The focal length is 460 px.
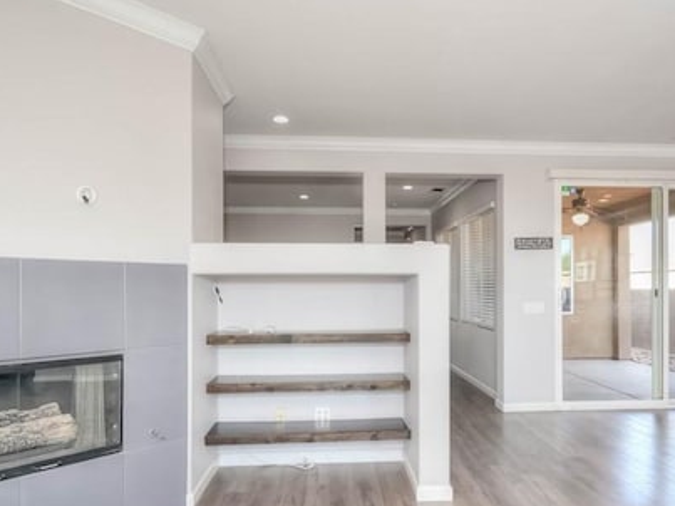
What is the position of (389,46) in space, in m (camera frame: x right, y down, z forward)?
(0.34, -1.29, 3.01)

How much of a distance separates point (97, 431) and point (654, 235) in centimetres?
541

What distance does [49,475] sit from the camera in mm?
2279

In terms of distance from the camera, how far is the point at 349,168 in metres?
4.91

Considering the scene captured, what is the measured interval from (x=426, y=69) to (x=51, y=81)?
7.33ft

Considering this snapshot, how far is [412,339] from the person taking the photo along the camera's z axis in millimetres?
3063

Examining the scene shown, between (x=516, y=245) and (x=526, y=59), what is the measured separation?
2.20 m

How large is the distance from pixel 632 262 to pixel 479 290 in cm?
180

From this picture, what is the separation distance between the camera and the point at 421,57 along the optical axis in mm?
3137

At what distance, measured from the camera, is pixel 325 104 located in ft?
13.0

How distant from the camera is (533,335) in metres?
4.75

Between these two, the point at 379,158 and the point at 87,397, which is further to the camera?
the point at 379,158

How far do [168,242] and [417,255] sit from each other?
4.94 feet

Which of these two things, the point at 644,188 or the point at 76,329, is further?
the point at 644,188

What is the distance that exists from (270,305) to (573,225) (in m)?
3.48

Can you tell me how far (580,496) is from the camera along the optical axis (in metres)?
2.70

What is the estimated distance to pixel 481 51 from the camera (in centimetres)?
301

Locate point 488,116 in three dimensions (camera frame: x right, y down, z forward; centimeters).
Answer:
(135, -120, 413)

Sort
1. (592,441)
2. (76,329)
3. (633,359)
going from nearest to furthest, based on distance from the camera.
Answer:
(76,329), (592,441), (633,359)

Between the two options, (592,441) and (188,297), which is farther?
(592,441)

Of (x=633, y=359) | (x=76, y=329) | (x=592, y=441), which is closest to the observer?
(x=76, y=329)

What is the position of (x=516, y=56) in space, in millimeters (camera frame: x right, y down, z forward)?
(1182, -1277, 3058)

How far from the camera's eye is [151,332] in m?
2.67
